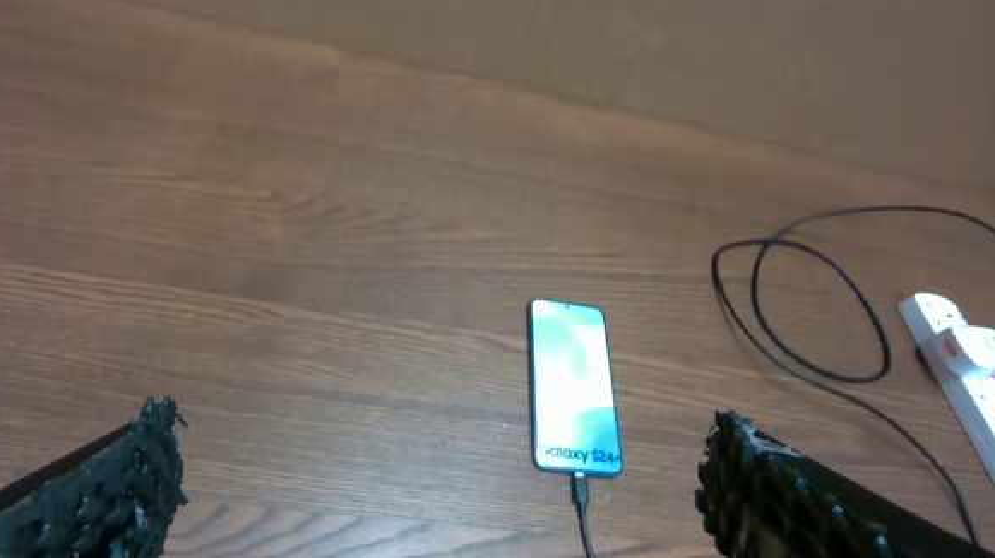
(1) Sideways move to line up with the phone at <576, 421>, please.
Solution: 106 mm to the right
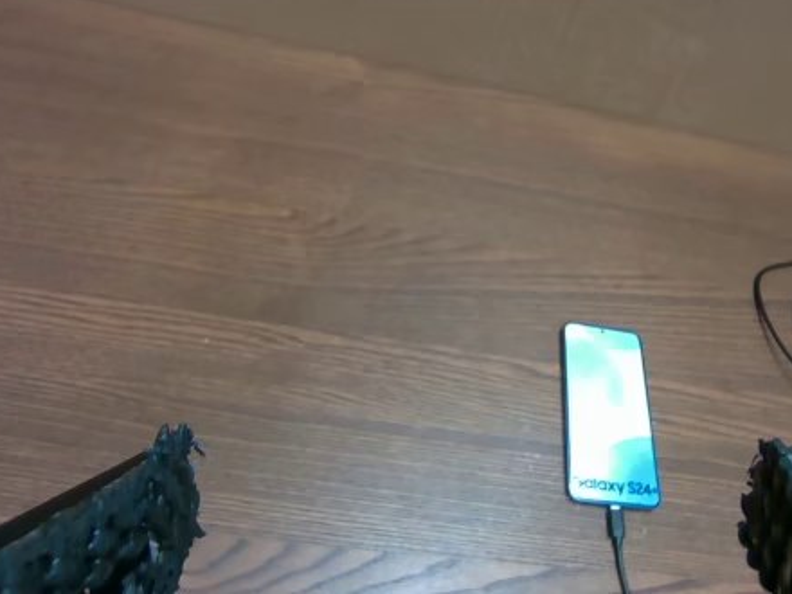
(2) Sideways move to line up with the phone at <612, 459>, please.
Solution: 106 mm to the right
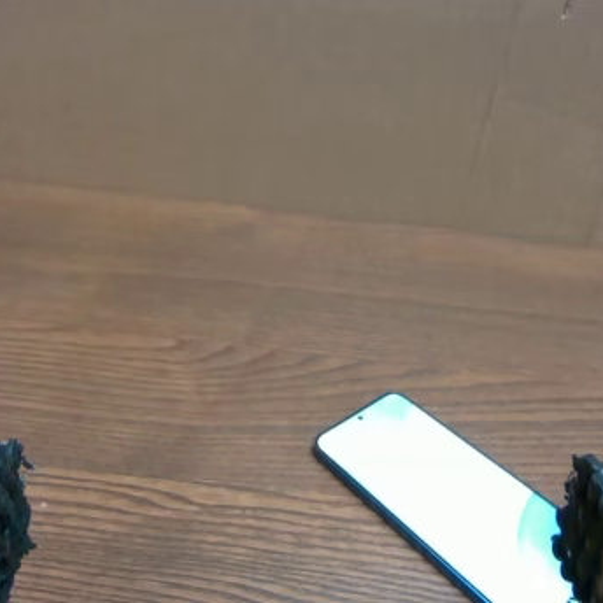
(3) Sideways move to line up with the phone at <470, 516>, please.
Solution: 86 mm to the right
